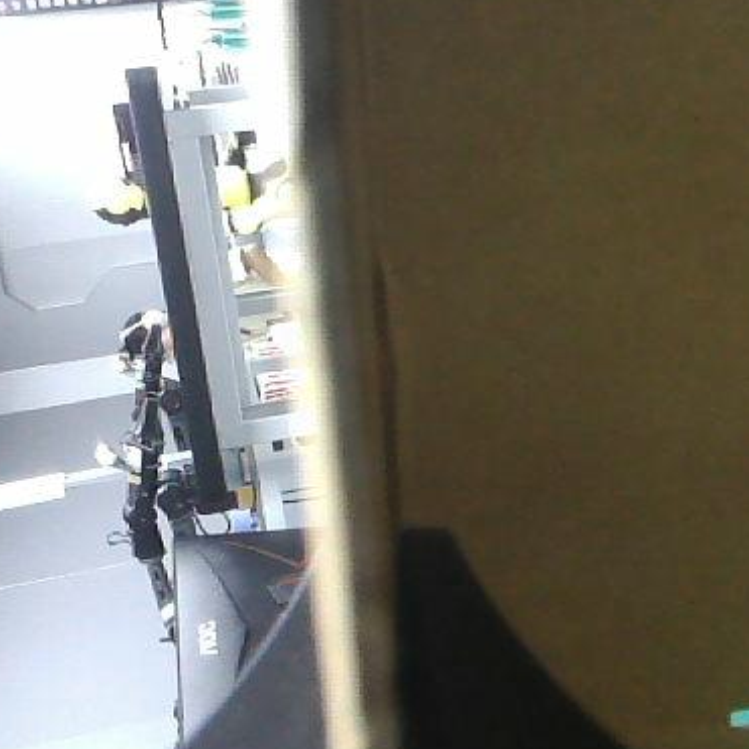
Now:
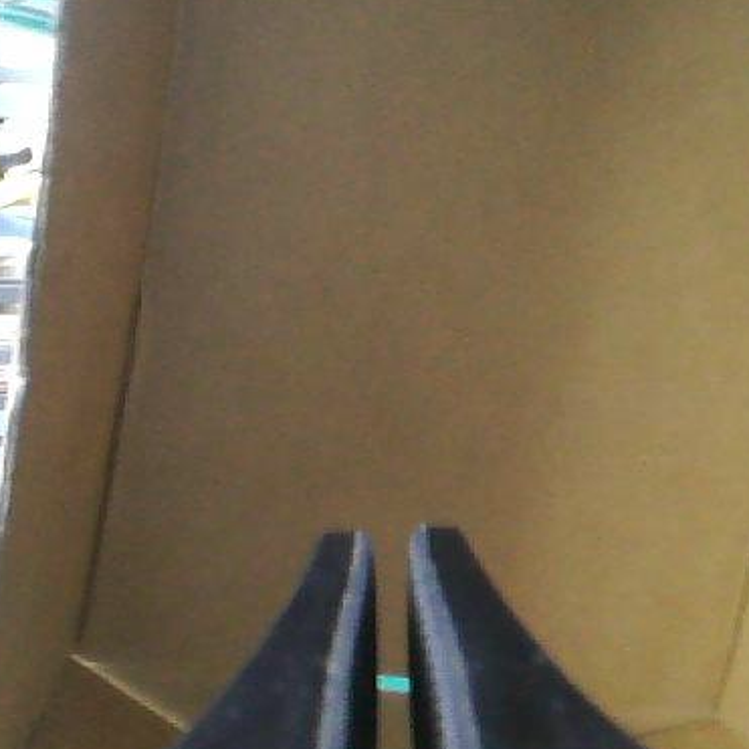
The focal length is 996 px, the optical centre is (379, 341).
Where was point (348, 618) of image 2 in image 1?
on the gripper
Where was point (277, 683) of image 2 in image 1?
on the gripper
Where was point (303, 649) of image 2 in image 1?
on the gripper
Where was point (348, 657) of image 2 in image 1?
on the gripper
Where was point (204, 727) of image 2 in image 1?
on the gripper
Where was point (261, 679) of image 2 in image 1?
on the gripper
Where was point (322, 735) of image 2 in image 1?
on the gripper
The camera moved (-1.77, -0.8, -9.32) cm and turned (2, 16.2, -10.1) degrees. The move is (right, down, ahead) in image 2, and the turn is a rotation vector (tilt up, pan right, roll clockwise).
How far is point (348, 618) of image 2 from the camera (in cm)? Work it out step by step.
Same point in image 1: it moves with the camera, so can't triangulate
Depth by eye ≈ 9.4 cm
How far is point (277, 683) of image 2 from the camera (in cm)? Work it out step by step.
Same point in image 1: it moves with the camera, so can't triangulate
Depth by eye ≈ 8.3 cm
